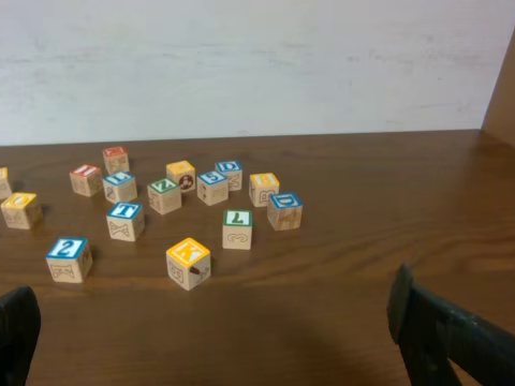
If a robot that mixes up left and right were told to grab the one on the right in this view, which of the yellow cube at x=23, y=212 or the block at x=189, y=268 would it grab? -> The yellow cube
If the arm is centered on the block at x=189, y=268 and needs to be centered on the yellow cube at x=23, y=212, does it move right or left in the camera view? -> Left
